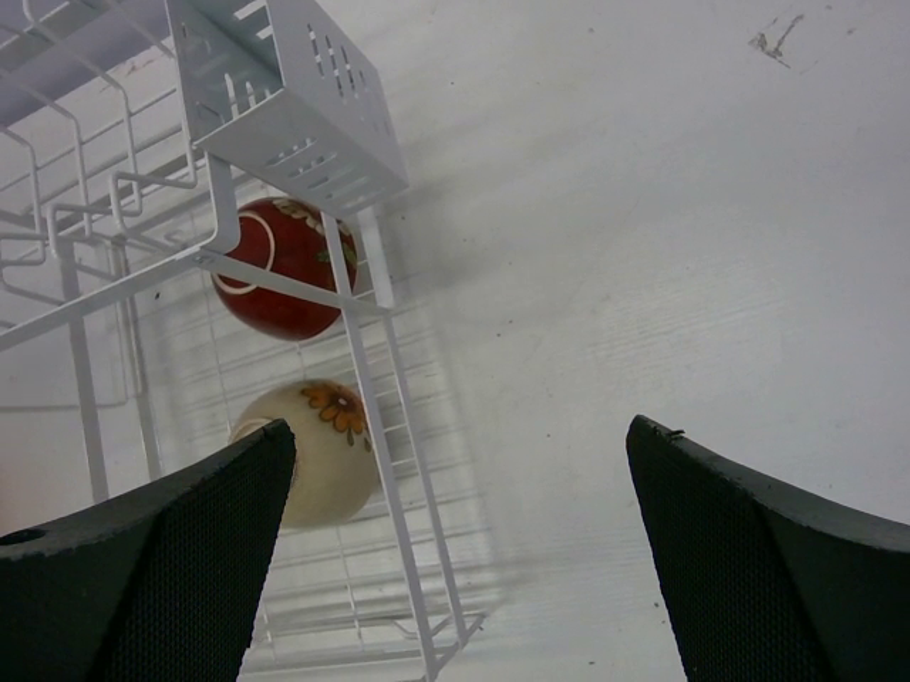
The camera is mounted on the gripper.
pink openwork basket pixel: Not visible.
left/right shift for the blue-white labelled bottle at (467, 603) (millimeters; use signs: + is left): Not in frame.
